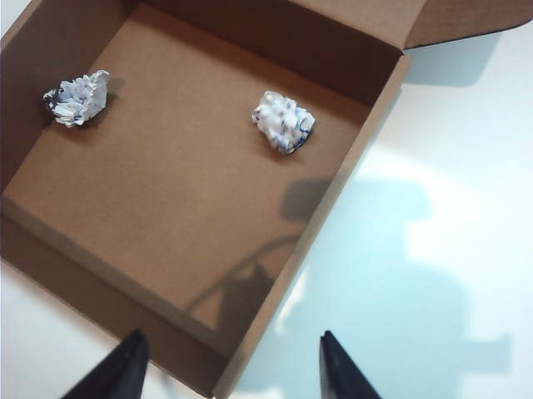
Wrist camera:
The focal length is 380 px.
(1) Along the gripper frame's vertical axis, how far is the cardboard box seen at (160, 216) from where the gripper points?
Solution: 2.2 in down
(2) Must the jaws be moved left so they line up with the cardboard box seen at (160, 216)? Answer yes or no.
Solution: yes
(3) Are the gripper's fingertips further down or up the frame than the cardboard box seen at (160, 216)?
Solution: down
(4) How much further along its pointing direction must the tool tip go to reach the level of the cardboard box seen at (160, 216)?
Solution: 5.5 in
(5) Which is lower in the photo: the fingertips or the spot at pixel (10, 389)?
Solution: the spot at pixel (10, 389)
